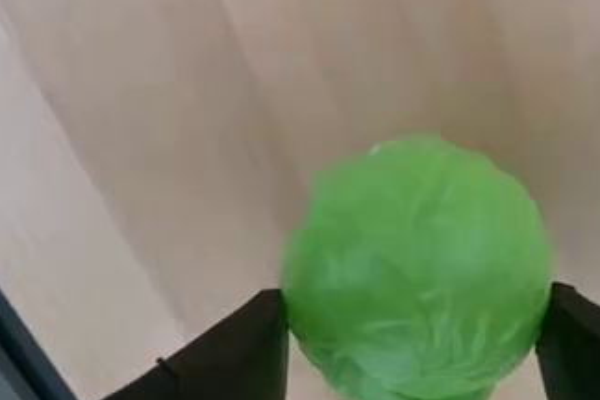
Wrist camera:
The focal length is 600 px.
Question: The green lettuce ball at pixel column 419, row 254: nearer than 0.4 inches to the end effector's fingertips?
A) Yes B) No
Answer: B) No

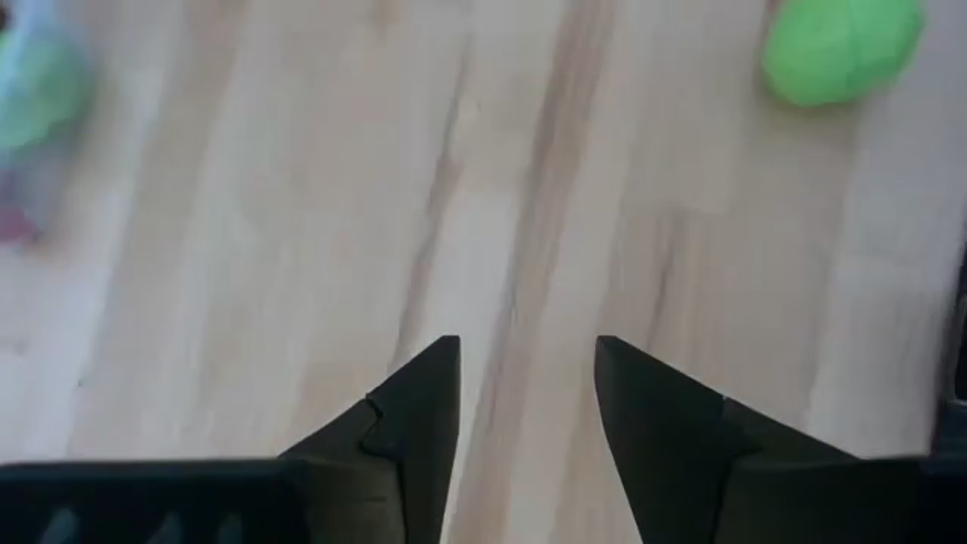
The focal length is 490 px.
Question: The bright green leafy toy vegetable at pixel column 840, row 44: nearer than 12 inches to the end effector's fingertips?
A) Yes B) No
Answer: A) Yes

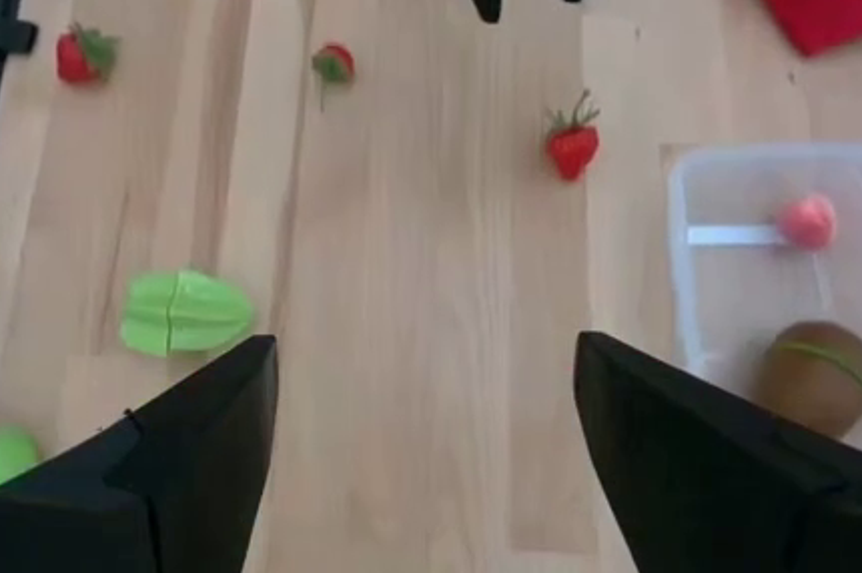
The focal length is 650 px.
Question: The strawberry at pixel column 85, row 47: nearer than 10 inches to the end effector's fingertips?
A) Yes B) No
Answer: B) No

